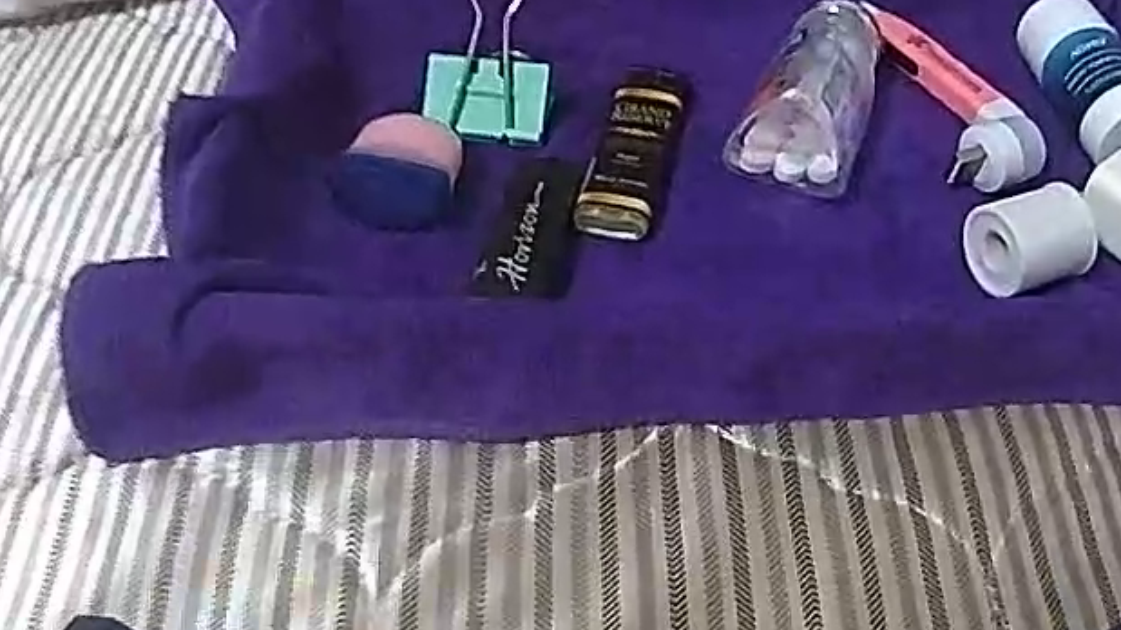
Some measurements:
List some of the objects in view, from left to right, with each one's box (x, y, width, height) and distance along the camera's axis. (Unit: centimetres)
pink blue makeup sponge: [328, 112, 136, 118]; 32.4 cm
black gold bottle: [572, 69, 120, 174]; 33.4 cm
pink utility knife: [867, 5, 180, 189]; 34.3 cm

